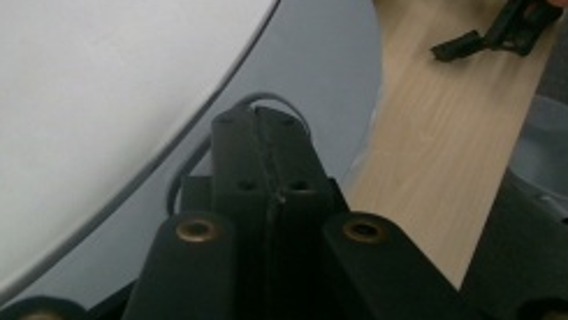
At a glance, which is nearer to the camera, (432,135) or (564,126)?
(432,135)

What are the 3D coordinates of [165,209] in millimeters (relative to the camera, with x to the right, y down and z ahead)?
(-26, 11, 108)

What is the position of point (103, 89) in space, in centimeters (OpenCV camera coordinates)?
(-4.2, -1.6, 11.0)

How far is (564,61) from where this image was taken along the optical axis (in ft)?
4.85

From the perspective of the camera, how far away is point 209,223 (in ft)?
0.24

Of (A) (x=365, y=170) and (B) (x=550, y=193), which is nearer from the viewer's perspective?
(A) (x=365, y=170)

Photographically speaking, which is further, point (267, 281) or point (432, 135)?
point (432, 135)

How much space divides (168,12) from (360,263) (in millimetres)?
82

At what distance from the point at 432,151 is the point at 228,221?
1.251 feet

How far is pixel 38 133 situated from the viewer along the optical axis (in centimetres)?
10.3

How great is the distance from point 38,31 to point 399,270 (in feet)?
0.31

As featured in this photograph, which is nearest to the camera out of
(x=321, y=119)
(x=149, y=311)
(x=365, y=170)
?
(x=149, y=311)

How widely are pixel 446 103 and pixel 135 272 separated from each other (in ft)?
1.30

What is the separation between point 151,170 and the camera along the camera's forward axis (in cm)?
11.0

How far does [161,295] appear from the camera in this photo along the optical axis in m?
0.06

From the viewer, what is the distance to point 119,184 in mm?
105

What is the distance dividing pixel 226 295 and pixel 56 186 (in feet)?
0.19

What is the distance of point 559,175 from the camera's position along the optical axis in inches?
46.31

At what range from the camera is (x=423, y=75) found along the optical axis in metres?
0.46

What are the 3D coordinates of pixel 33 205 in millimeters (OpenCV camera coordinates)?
(-52, 10, 98)

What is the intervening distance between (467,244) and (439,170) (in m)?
0.06

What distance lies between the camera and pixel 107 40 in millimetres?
115

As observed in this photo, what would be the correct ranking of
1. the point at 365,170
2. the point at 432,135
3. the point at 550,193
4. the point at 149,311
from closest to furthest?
the point at 149,311
the point at 365,170
the point at 432,135
the point at 550,193
